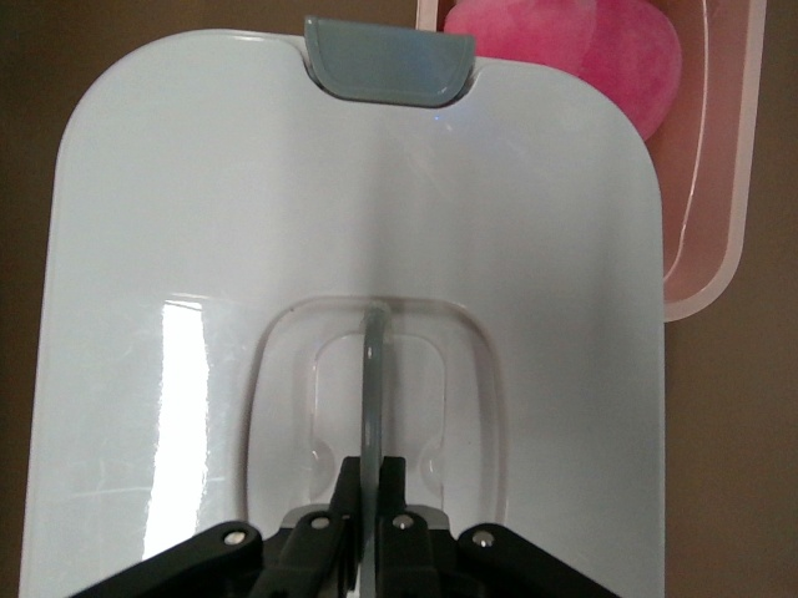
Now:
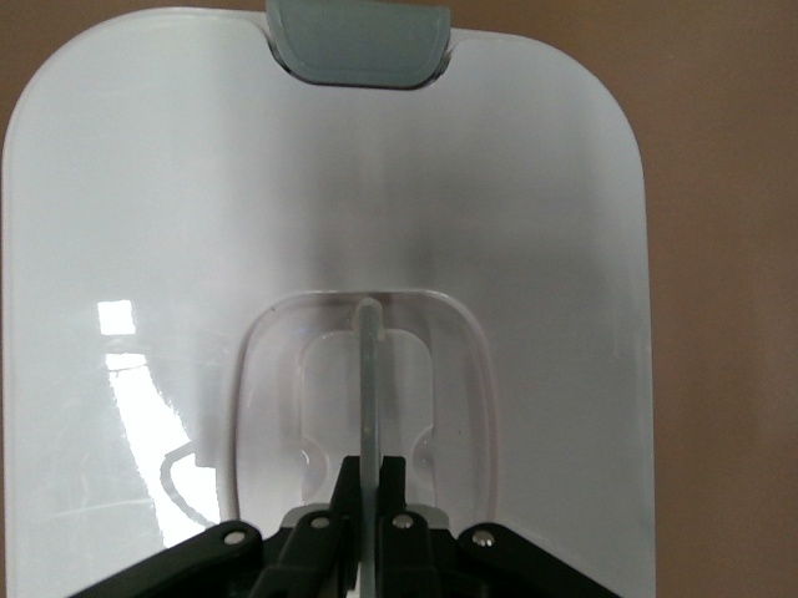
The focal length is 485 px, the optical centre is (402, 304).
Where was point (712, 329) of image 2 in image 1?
out of view
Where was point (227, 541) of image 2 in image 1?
on the gripper
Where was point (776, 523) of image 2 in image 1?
out of view
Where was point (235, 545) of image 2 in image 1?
on the gripper
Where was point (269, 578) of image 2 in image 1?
on the gripper
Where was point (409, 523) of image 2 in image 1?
on the gripper
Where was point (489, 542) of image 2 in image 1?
on the gripper
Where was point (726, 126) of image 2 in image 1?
out of view
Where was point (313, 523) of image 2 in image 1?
on the gripper
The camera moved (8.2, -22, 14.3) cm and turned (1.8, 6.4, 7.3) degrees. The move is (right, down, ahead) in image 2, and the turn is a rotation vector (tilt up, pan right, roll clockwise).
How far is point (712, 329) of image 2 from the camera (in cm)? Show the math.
Match in image 1: out of view, so can't triangulate
Depth ≈ 36.0 cm
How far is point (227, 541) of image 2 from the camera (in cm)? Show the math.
Match in image 1: it moves with the camera, so can't triangulate
Depth ≈ 10.8 cm
